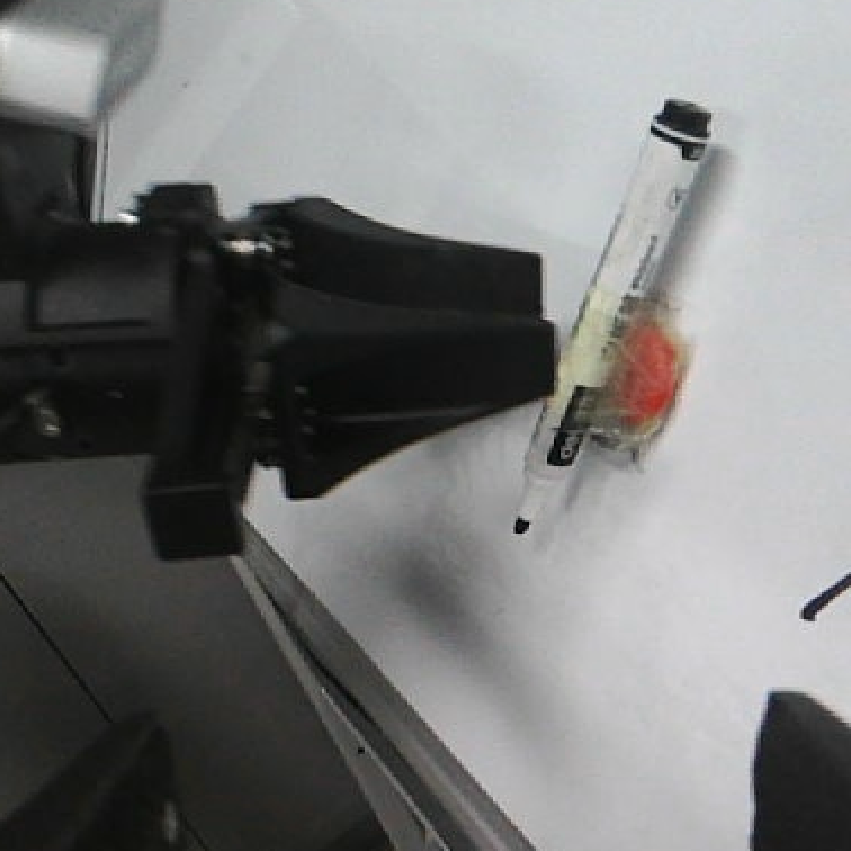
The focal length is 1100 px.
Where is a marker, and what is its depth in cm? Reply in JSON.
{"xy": [674, 145], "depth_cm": 27.8}
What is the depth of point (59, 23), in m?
0.243
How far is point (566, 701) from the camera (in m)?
0.366
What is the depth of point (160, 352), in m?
0.272
